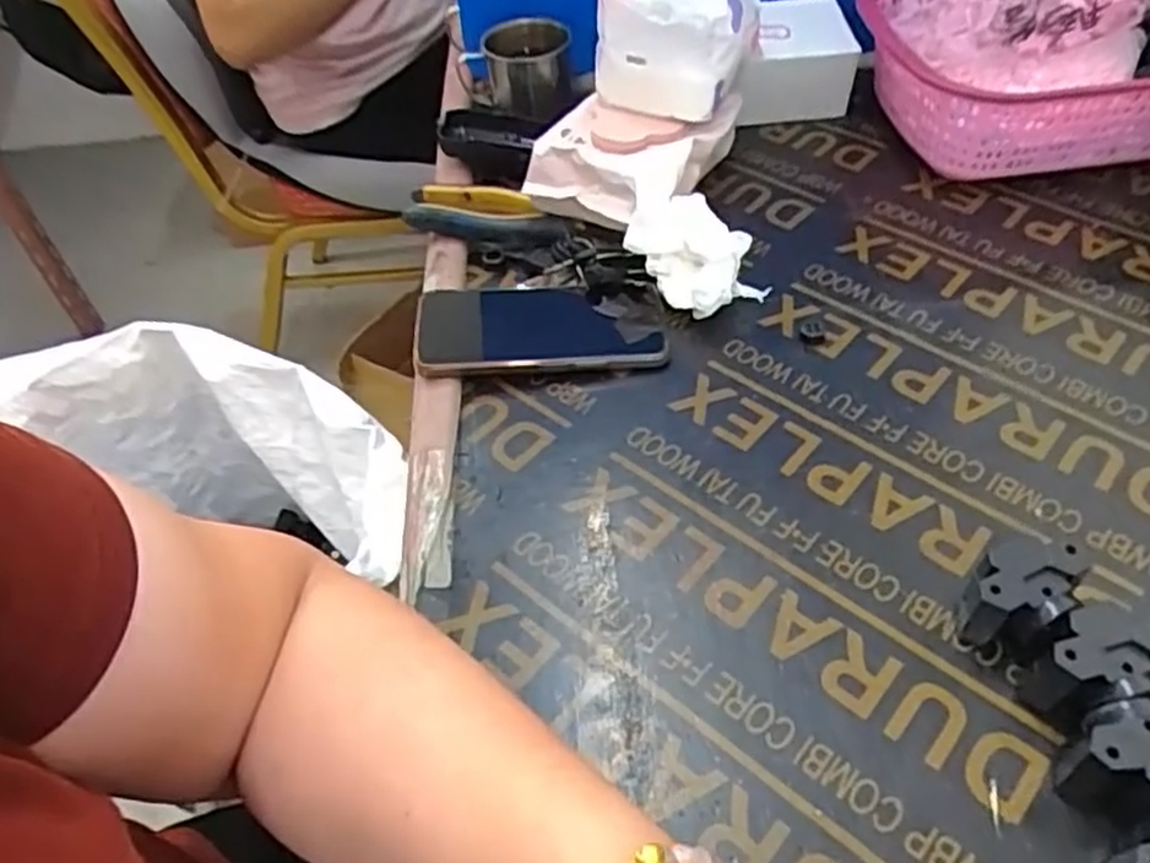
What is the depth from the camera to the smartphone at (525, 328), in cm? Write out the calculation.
Opposite edges: (414, 343), (664, 334)
Physical span across the view ~ 16.7 cm
Apparent span = sqrt((664 - 414)**2 + (343 - 334)**2) = 250 px
Focal length ~ 830 px
Distance = focal length * physical span / apparent span = 830 * 16.7 / 250 = 55.4 cm
